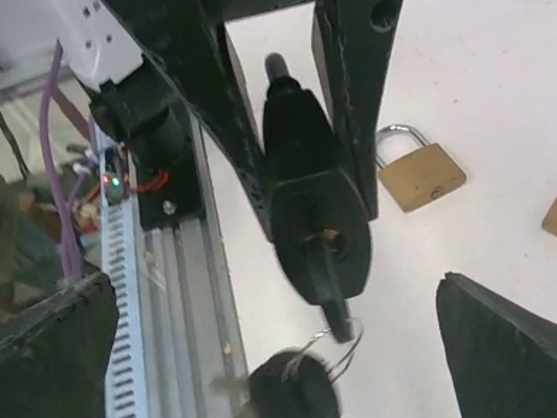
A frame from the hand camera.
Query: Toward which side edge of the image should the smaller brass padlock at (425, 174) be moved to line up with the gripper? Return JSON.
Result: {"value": "left"}
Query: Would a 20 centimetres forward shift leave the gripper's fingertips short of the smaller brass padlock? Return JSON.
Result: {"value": true}
